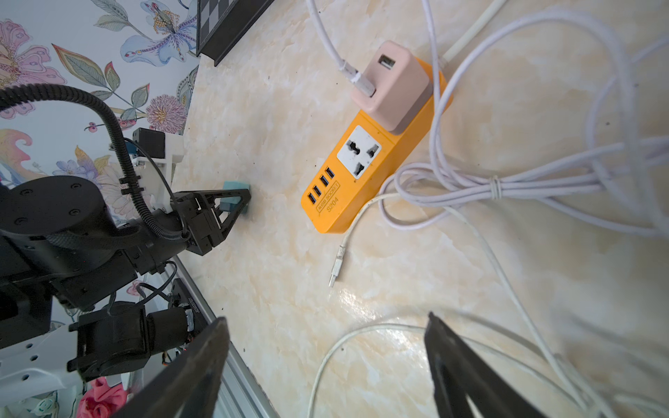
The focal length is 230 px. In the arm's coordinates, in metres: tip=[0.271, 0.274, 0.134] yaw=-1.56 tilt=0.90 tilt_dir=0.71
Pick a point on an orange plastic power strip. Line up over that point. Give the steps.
Orange plastic power strip: pixel (370, 150)
Going straight down, the gripper lands at: (423, 290)
Offset right in the image ≈ -0.028 m
Offset up in the image ≈ 0.108 m
Image right, in the arm's axes = (cos(yaw), sin(yaw)) = (cos(-1.56), sin(-1.56)) = (0.011, -1.000)
Image up, in the arm's axes = (-sin(yaw), cos(yaw)) = (1.000, 0.011)
Move = offset right × image right + offset up × image up = -0.028 × (0.011, -1.000) + 0.108 × (1.000, 0.011) = (0.108, 0.029) m
Goal = tip + move = (0.271, 0.274) + (0.108, 0.029) = (0.379, 0.303) m
Length of the move = √(0.108² + 0.029²) = 0.112 m
Lined up before the move (within 0.02 m)? 0.112 ≥ 0.02, so no
